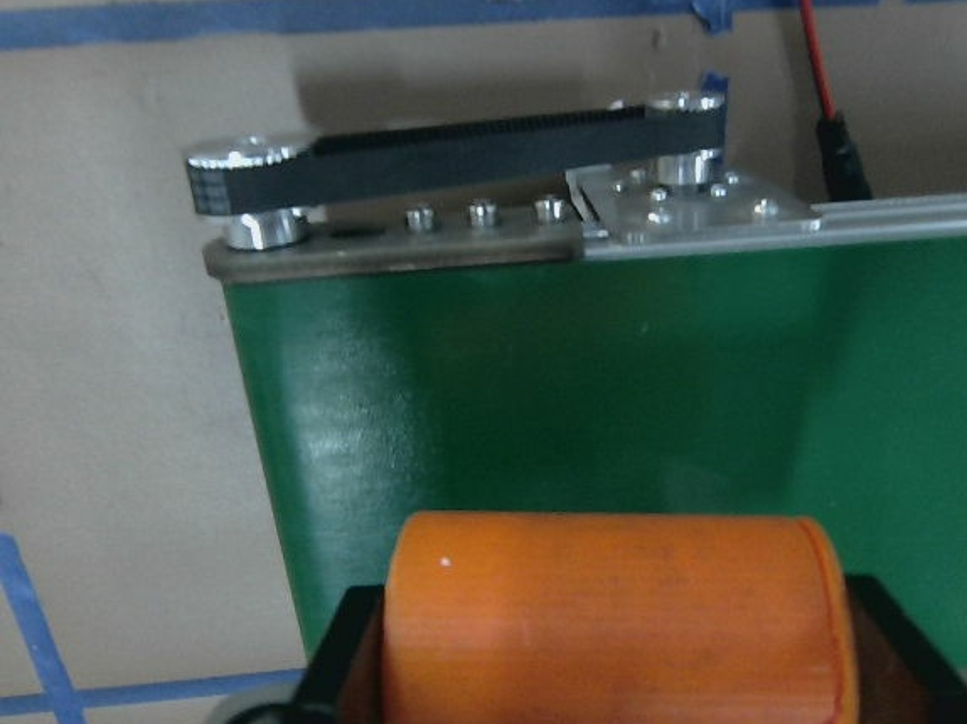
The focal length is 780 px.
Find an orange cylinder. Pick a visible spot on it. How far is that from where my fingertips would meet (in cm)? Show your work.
Where the fingertips would meet: at (604, 603), depth ≈ 16.0 cm
Orange cylinder: at (526, 618), depth ≈ 13.4 cm
Ahead = object depth − fingertip depth = 13.4 − 16.0 = -2.6 cm
Right of the fingertips ≈ -1.5 cm
Down from the fingertips ≈ -0.7 cm
Distance = √(ahead² + right² + down²) = √((-2.6)² + (-1.5)² + (-0.7)²) = 3.1 cm
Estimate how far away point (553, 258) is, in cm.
16.8
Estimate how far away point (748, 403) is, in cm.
18.7
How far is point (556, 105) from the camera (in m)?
0.225
